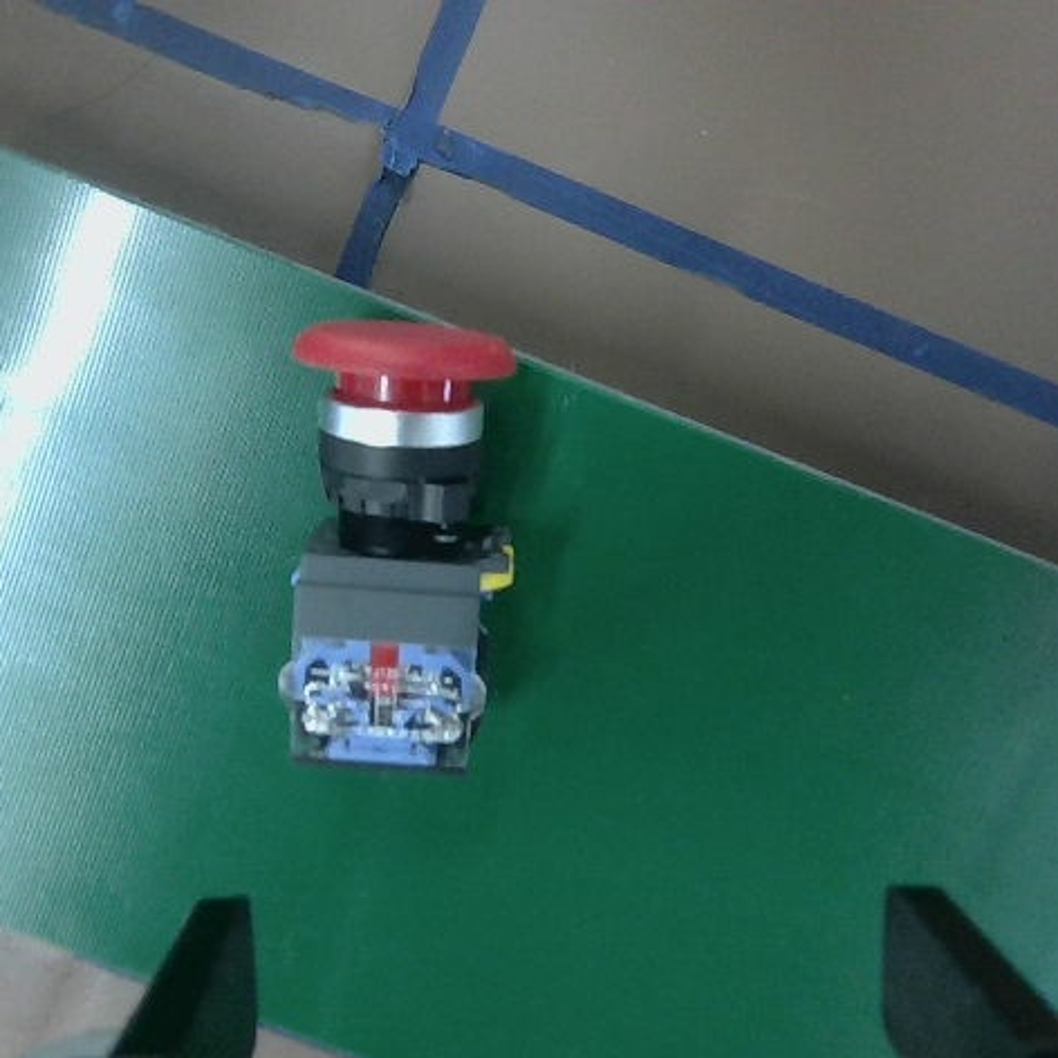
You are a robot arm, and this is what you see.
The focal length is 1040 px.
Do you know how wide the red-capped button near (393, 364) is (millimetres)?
15mm

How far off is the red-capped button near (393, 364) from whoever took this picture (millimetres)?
173mm

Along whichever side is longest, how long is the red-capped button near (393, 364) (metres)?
0.037m

